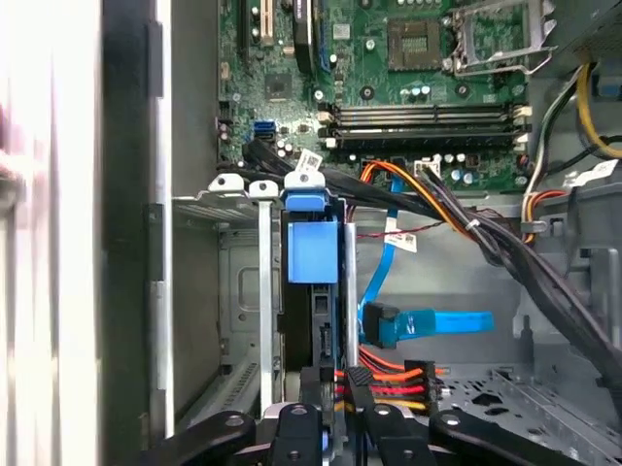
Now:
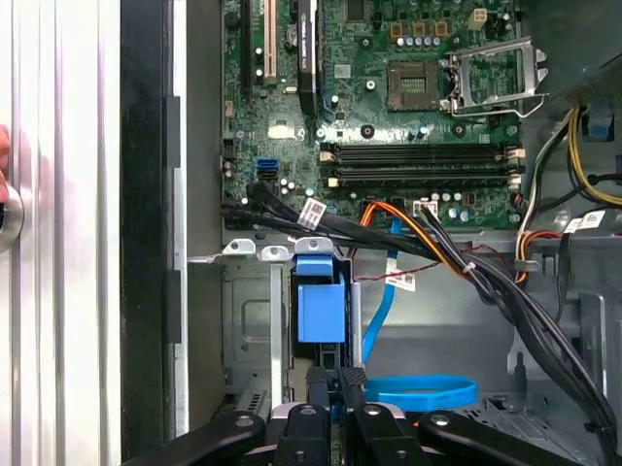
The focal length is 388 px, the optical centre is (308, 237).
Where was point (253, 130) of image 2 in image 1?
[249, 93]
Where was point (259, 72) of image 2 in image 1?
[255, 32]
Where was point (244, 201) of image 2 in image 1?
[240, 164]
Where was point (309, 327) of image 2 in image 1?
[300, 266]
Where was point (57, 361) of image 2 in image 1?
[52, 332]
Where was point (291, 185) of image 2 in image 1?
[288, 148]
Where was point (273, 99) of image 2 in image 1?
[270, 61]
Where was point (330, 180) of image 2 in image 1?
[328, 140]
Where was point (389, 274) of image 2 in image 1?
[388, 232]
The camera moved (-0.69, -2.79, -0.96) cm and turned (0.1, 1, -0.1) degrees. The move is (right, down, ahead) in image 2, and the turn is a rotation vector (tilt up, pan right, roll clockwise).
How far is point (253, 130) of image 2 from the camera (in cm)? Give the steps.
Match in image 1: (249, 93)
Lens distortion: small
With the camera's turn undone = (249, 93) rotated by (-0.1, -1, 0.1) degrees = (242, 93)
Shift in y = 93 - 130 = -37 px
Pixels from centre = 93 - 237 = -144 px
Depth = (focal length × move down - pixels from centre × move ahead) / shift = (388 × (-2.79) - (-144) × (-0.96)) / (-37) = (-1082.52 - 138.24) / (-37) = -1220.76 / (-37) = 33.0 cm
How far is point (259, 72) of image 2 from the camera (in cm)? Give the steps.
Match in image 1: (255, 32)
Lens distortion: small
With the camera's turn undone = (255, 32) rotated by (-0.1, -1, 0.1) degrees = (248, 32)
Shift in y = 32 - 72 = -40 px
Pixels from centre = 32 - 237 = -205 px
Depth = (focal length × move down - pixels from centre × move ahead) / shift = (388 × (-2.79) - (-205) × (-0.96)) / (-40) = (-1082.52 - 196.8) / (-40) = -1279.32 / (-40) = 32.0 cm
